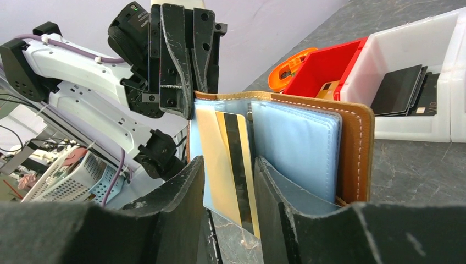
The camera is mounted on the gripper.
Is the white bin at (x=424, y=42) less than 17 cm from the gripper's fingertips?

no

